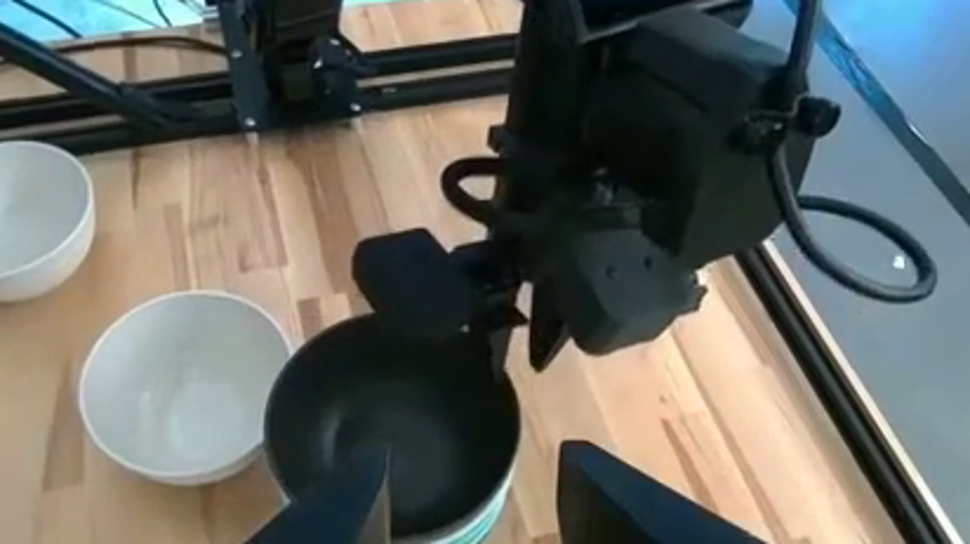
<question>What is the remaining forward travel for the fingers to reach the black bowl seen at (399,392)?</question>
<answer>Ignoring sideways offset, the black bowl seen at (399,392) is ahead of the fingertips along the gripper's pointing direction by 0.362 meters.</answer>
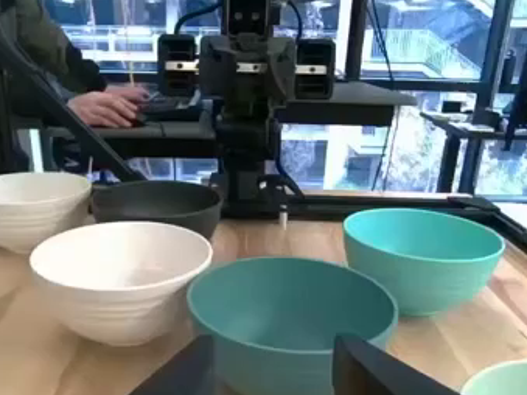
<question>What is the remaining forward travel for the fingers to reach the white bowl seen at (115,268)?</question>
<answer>Ignoring sideways offset, the white bowl seen at (115,268) is ahead of the fingertips along the gripper's pointing direction by 0.369 meters.</answer>
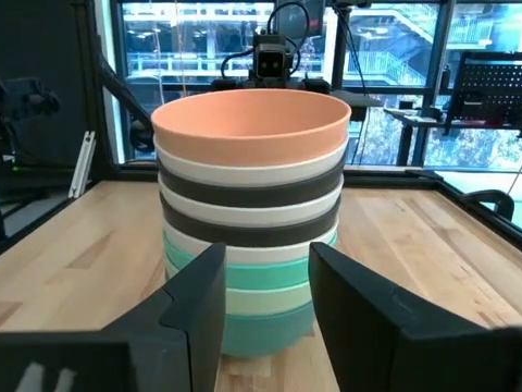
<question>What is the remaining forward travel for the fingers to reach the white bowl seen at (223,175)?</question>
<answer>Ignoring sideways offset, the white bowl seen at (223,175) is ahead of the fingertips along the gripper's pointing direction by 0.116 meters.</answer>
